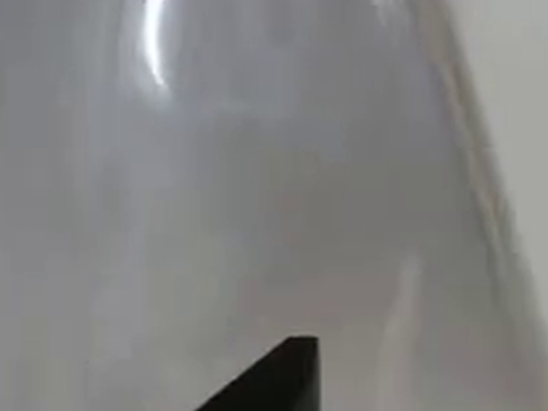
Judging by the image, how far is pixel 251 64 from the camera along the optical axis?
0.227 meters

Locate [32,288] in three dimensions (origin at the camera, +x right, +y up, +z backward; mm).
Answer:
(-67, -24, -251)

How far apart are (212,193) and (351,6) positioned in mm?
60

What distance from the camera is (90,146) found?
0.790 feet

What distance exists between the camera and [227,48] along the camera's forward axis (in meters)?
0.229

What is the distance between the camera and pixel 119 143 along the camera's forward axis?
23.9 cm

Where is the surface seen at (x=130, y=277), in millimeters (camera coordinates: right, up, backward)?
(-39, -20, -244)

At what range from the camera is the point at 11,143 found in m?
0.245

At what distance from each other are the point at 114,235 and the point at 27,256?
2.7 centimetres

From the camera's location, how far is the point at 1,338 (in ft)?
0.835

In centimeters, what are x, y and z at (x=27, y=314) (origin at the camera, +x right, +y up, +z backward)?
(-6.9, -3.1, -25.3)

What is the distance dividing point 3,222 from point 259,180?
7.5 centimetres

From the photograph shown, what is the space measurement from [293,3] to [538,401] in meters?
0.119

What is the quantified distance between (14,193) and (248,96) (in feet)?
0.238

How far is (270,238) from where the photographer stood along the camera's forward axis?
0.225m

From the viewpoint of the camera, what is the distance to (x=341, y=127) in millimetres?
218

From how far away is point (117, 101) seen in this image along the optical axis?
23.8 cm

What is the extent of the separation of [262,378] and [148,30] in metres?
0.161
